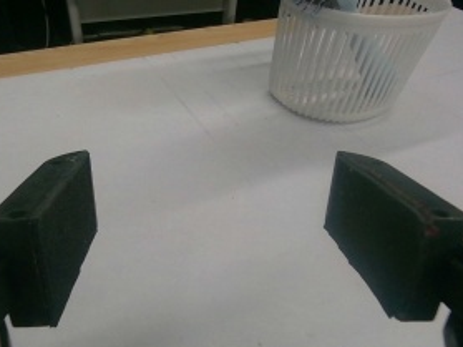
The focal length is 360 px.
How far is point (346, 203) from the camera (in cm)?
10.1
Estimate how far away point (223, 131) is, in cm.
30.7
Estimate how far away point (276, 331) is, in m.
0.188
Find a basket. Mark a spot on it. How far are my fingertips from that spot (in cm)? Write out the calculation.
Where the fingertips would meet: at (210, 183), depth ~ 10.8 cm
Basket: at (355, 57), depth ~ 27.7 cm
Forward = object depth - fingertip depth = 27.7 - 10.8 = 16.9 cm
Right of the fingertips ~ 12.0 cm
Down from the fingertips ~ -10.5 cm
Distance = sqrt(forward**2 + right**2 + down**2) = sqrt(16.9**2 + 12.0**2 + (-10.5)**2) = 23.2 cm
